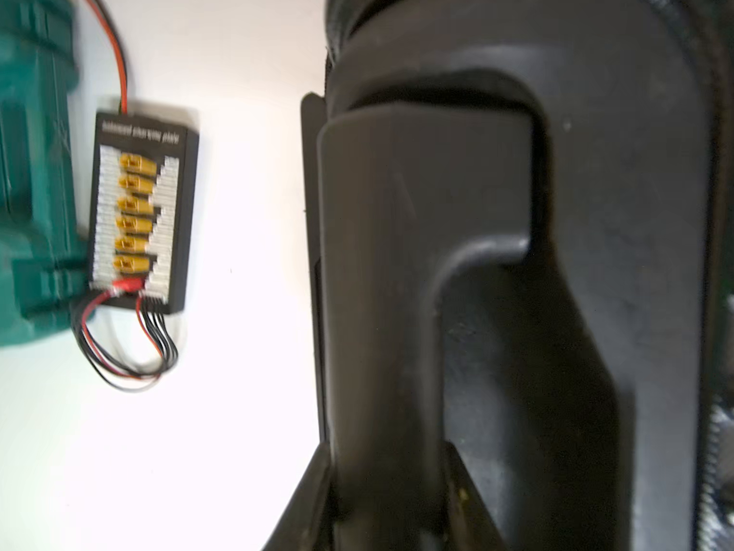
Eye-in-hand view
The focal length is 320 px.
The distance from the camera to the spot at pixel [201, 203] is 27.2 cm.
For the spot at pixel [28, 284] versus the spot at pixel [474, 539], the deeper object is the spot at pixel [28, 284].
Looking through the camera, the spot at pixel [213, 177] is about 27.0 cm away.
Relative to the camera, the spot at pixel [90, 224] sits at a depth of 26.0 cm.
As the crow flies, the spot at pixel [213, 177] to the spot at pixel [90, 224] is 9.5 cm.
The 3D distance between the spot at pixel [143, 291] and the spot at pixel [28, 284] comes to 6.2 cm.
Measured in 3D, the distance from the spot at pixel [474, 539] to the spot at pixel [206, 404] is 28.2 cm.
